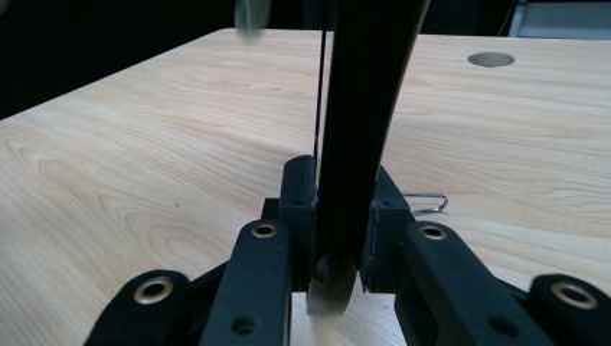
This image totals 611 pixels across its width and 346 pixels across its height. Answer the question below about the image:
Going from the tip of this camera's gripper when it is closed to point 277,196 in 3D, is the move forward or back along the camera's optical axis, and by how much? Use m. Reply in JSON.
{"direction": "forward", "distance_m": 0.118}

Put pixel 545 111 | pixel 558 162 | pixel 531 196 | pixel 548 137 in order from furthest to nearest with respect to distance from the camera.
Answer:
1. pixel 545 111
2. pixel 548 137
3. pixel 558 162
4. pixel 531 196

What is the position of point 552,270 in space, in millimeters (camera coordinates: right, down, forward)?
(126, 49, 158)

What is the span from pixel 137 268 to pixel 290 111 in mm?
207

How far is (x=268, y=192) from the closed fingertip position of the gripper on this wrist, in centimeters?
12.9

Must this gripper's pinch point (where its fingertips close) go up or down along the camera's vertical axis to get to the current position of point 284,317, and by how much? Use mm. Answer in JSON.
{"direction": "down", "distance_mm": 17}

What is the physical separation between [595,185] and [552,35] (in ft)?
5.421

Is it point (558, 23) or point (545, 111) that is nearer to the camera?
point (545, 111)

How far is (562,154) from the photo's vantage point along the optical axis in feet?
0.734

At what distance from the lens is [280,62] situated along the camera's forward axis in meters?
0.462

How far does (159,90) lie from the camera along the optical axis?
442 mm

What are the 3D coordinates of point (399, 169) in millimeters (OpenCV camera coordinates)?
(72, -3, 236)

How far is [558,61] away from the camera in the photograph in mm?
342

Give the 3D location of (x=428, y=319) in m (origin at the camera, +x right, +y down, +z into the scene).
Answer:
(0.026, 0.031, 0.065)

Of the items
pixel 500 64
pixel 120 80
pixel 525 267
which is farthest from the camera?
pixel 120 80

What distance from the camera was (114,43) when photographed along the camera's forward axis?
99.4 centimetres

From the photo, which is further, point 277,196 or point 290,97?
point 290,97

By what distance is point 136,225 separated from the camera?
0.227 metres

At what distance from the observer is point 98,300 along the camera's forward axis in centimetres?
18.1

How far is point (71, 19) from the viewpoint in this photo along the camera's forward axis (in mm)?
884

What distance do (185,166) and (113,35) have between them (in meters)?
0.966

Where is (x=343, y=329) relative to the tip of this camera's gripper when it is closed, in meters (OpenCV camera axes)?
(0.010, 0.068, 0.037)

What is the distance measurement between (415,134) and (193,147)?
0.205 m

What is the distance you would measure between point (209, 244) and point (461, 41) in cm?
42.8

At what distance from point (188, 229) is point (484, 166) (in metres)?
0.215

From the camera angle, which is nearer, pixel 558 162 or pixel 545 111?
pixel 558 162

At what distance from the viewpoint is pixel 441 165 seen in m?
0.233
